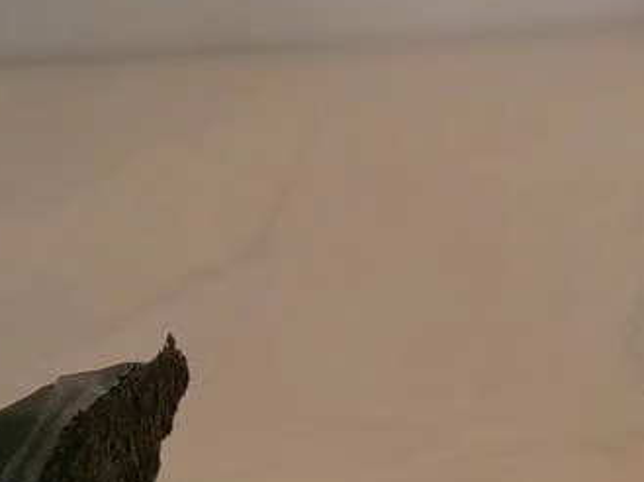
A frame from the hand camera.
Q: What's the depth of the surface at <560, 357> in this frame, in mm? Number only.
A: 503
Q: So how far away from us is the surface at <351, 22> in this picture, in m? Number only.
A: 0.921
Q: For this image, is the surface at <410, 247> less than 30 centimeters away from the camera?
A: No
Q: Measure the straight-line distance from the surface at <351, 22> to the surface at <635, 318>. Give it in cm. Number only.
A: 52.9
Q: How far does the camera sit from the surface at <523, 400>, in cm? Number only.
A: 48.1
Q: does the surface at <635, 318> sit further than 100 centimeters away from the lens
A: No
